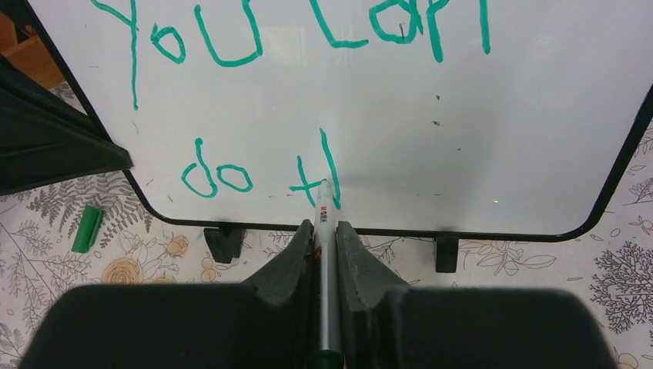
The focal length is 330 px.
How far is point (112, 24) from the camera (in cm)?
16.5
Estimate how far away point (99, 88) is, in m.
0.192
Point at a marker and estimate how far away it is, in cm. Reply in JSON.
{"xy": [325, 354], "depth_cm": 7.9}
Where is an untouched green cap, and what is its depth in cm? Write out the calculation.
Pixel: (92, 217)
Endpoints: (80, 252), (95, 207)
Apparent size = sqrt((95 - 80)^2 + (252 - 207)^2) = 47 px
Real size ≈ 4.0 cm
Depth = focal length * real size / apparent size = 330 * 4.0 / 47 = 28.1 cm
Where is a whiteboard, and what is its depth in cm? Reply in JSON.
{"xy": [461, 103], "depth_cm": 16.0}
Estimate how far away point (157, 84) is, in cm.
18.4
